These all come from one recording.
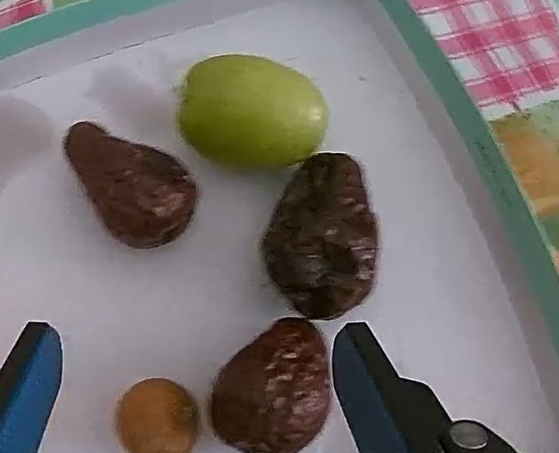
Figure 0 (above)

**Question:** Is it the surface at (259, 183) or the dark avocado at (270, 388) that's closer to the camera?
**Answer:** the dark avocado at (270, 388)

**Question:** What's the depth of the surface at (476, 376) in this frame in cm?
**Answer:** 17.6 cm

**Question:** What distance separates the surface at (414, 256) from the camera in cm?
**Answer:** 18.8 cm

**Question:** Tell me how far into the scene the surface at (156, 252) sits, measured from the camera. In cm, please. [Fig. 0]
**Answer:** 18.1 cm

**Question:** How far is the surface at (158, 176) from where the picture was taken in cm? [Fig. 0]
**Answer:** 16.1 cm

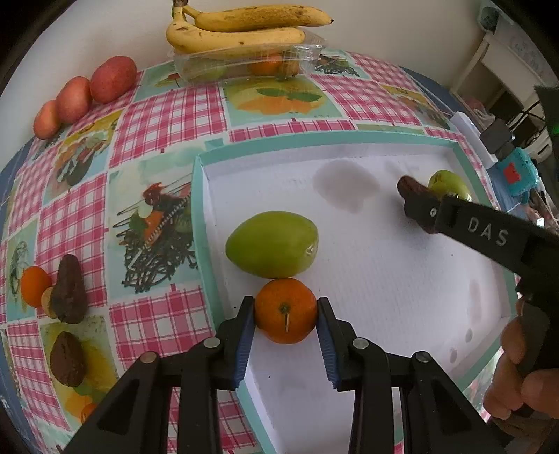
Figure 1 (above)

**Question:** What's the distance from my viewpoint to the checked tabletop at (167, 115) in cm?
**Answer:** 17.0 cm

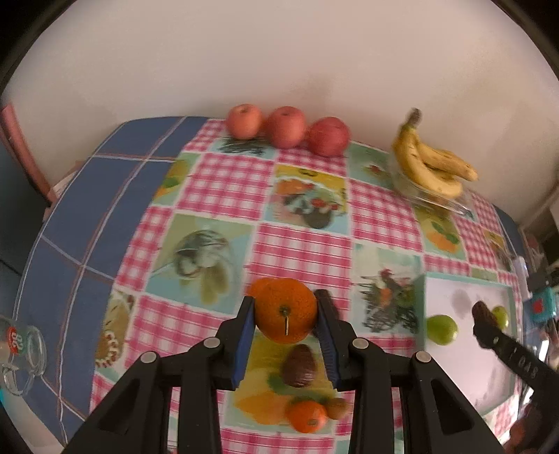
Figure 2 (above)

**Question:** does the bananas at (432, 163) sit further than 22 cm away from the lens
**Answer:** yes

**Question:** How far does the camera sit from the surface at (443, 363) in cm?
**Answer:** 20.1 cm

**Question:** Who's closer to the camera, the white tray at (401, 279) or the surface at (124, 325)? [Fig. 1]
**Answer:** the surface at (124, 325)

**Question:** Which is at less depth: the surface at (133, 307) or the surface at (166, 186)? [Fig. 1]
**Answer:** the surface at (133, 307)

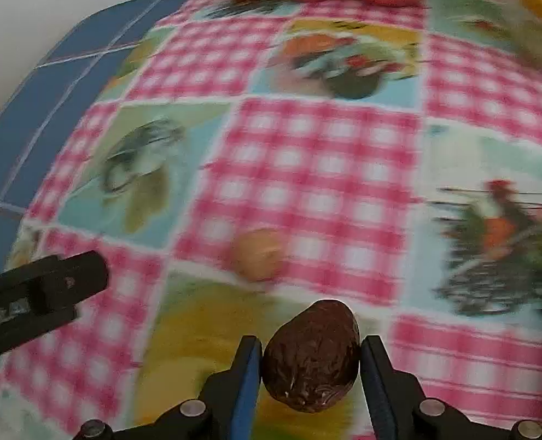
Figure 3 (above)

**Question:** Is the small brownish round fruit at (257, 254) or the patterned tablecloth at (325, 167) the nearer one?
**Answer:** the small brownish round fruit

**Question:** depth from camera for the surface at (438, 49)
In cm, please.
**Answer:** 22.5 cm

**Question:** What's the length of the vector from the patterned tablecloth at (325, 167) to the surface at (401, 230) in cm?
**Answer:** 5.7 cm

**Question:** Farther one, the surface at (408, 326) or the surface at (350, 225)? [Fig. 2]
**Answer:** the surface at (350, 225)

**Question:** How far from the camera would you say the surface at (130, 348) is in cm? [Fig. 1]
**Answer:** 11.2 cm

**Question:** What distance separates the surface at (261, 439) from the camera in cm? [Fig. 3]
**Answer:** 12.9 cm

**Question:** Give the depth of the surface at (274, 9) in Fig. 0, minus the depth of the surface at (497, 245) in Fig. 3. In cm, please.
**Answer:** 7.3 cm

